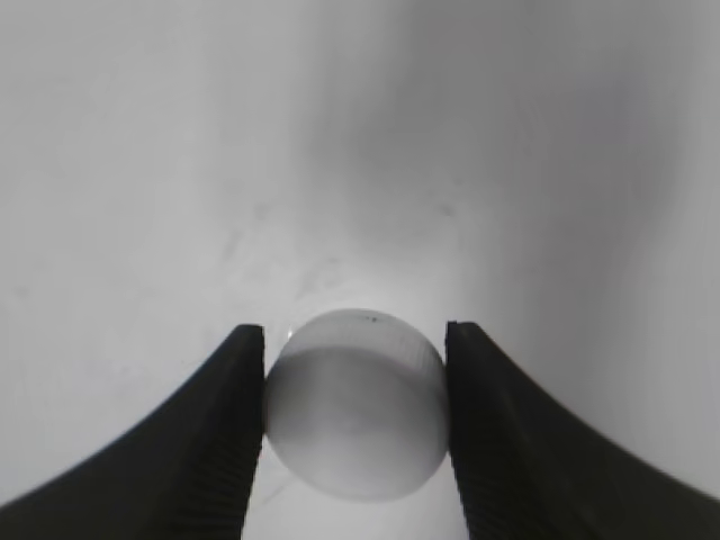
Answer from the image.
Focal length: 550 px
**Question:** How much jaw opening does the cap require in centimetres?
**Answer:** 3.6cm

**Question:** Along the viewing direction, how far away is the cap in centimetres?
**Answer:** 10.8cm

